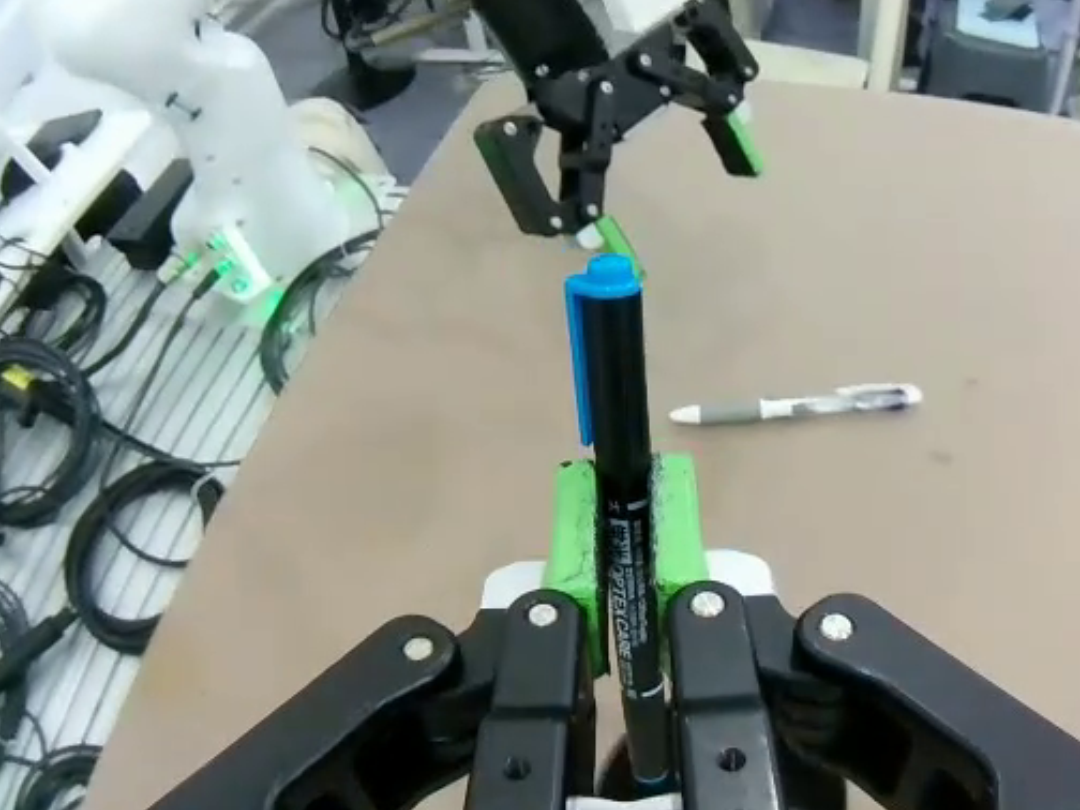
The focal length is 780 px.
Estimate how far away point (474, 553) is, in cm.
38.7
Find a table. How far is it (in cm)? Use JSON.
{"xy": [958, 236], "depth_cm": 50.1}
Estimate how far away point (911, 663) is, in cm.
8.4
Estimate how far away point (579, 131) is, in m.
0.343
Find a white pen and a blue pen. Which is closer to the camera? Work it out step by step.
White pen: pixel (793, 410), depth ≈ 41.7 cm
Blue pen: pixel (618, 397), depth ≈ 13.0 cm
Compare the depths: 13.0 < 41.7
Answer: blue pen
